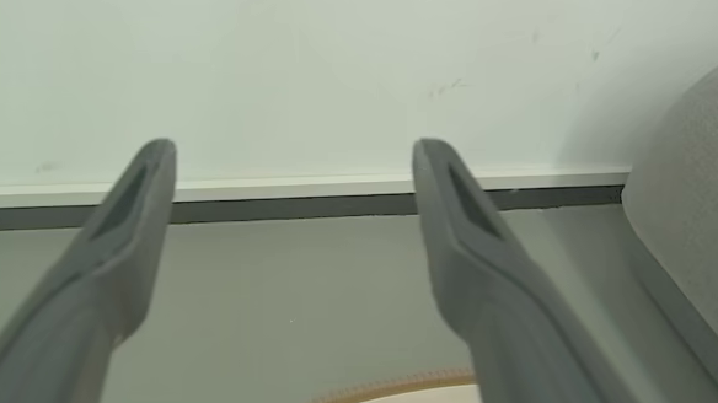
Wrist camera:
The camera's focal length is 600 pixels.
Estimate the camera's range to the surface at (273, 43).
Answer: Approximately 64.1 cm.
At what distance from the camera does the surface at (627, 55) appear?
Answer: Looks like 76.8 cm.
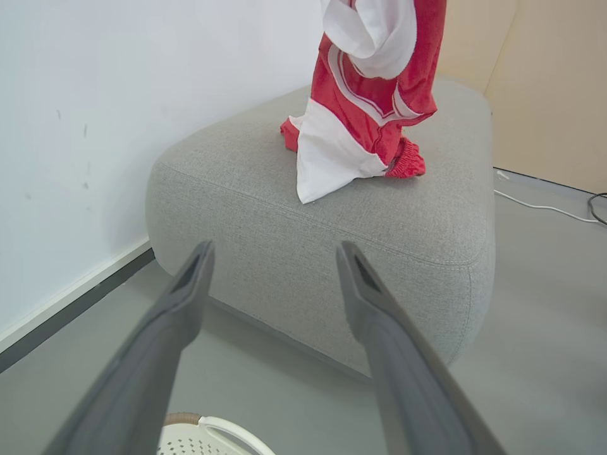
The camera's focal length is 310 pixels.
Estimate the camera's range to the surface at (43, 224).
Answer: Approximately 45.5 cm.
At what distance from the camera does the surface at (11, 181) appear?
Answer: Looks like 39.6 cm.
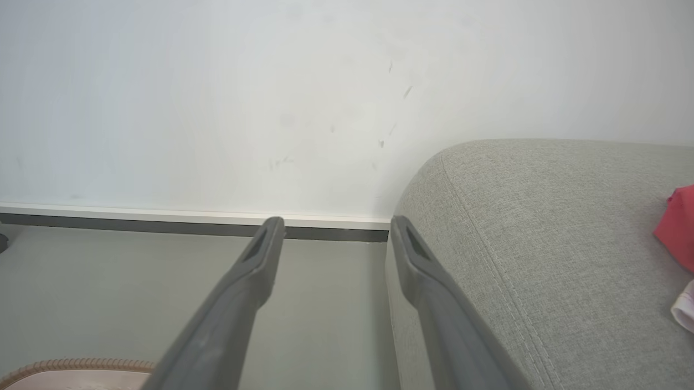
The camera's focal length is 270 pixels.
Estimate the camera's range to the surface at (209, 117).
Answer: Approximately 46.1 cm.
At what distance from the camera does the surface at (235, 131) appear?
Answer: Looks like 47.6 cm.
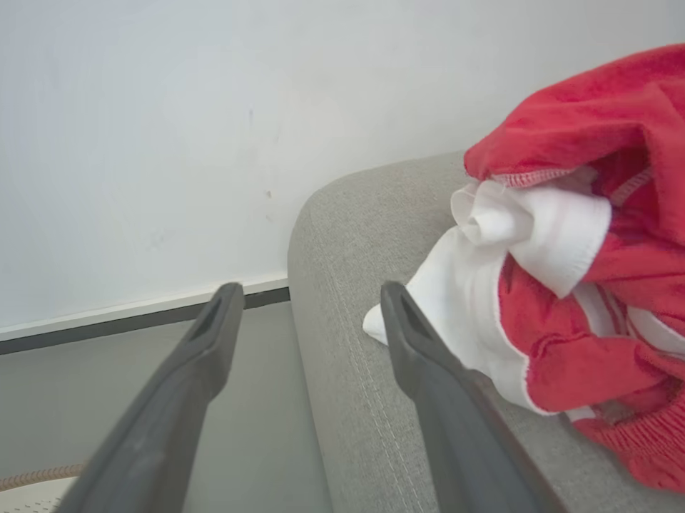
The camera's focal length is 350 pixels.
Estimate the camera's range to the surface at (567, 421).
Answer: Approximately 17.2 cm.
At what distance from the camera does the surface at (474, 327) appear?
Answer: Looks like 17.5 cm.
